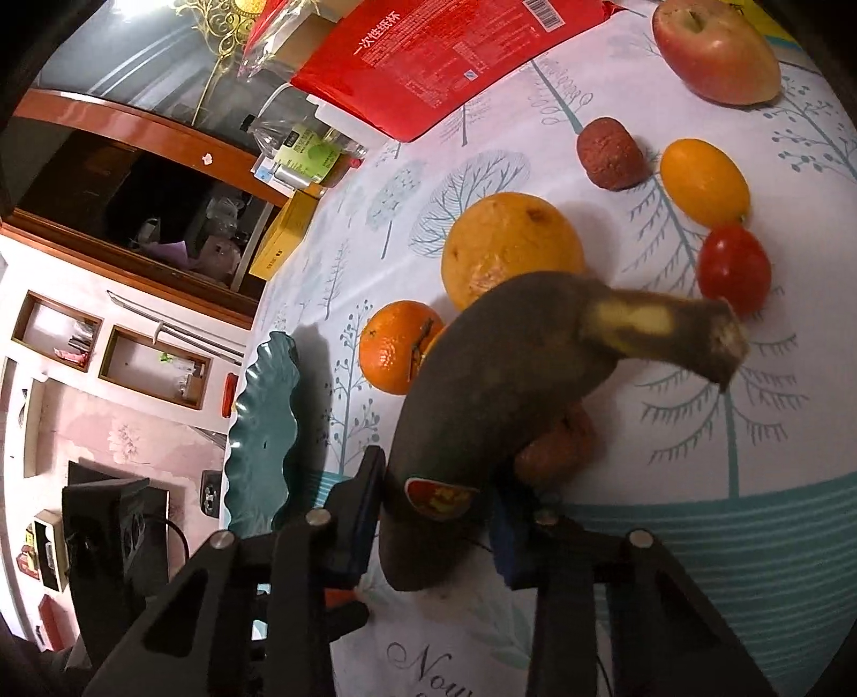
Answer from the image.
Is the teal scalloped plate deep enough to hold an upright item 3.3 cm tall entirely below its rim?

No

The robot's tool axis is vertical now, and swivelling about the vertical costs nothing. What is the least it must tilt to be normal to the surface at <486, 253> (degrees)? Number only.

17

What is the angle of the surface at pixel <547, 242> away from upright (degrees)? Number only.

31

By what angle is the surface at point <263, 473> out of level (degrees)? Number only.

2

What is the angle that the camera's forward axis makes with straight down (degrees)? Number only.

51

